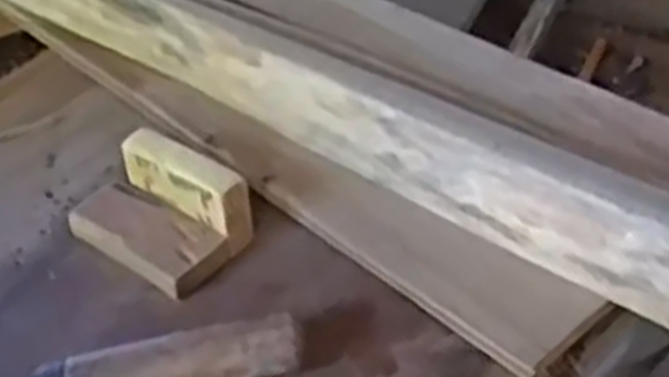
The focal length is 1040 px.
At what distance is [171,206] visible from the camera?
0.571 m

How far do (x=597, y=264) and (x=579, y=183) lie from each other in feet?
0.135

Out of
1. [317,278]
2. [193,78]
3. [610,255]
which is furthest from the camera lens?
[193,78]

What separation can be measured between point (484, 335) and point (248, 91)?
0.715 ft

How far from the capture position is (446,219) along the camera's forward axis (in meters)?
0.556

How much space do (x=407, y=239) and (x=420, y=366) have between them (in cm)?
7.0

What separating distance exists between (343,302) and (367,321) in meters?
0.018

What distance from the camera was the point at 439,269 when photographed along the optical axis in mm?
531

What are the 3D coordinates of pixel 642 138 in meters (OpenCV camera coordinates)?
(0.178, -0.028, 0.589)

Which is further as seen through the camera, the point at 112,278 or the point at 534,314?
the point at 112,278

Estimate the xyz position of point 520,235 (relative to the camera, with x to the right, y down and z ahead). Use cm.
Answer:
(9.6, 2.4, 53.2)

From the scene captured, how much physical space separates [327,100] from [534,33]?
1.388 meters

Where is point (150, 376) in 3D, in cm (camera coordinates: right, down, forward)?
(-8.4, 8.6, 49.2)

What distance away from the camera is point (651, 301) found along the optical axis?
1.636 ft

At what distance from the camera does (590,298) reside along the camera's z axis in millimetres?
514

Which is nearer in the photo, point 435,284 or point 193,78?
point 435,284

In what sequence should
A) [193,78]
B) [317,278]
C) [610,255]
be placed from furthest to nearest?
1. [193,78]
2. [317,278]
3. [610,255]

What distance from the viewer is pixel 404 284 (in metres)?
0.530

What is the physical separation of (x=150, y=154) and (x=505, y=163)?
18.9 cm

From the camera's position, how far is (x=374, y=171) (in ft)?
1.905

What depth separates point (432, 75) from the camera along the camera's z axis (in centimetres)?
62.1

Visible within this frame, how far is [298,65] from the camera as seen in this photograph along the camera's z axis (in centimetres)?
59.9
